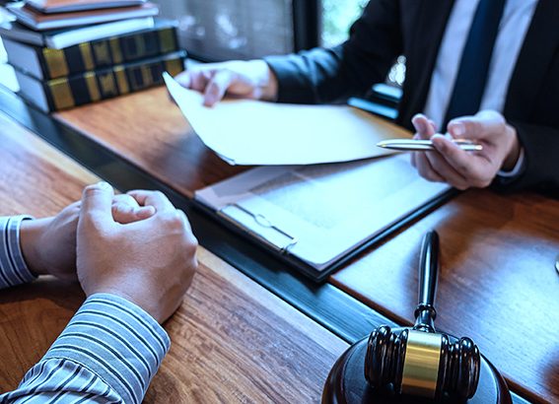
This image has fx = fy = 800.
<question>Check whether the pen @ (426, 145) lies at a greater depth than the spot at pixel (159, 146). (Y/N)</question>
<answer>N</answer>
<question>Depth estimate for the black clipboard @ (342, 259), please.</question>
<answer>Approximately 96.7 cm</answer>
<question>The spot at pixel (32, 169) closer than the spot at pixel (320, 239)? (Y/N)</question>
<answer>N</answer>
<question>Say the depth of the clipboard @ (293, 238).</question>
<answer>Approximately 99.3 cm</answer>
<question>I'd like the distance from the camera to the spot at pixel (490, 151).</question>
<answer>Approximately 106.7 cm</answer>
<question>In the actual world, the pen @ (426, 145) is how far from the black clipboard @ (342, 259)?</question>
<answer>Approximately 19.2 cm</answer>
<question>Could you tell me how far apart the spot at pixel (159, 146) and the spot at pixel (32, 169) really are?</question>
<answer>Approximately 20.0 cm</answer>
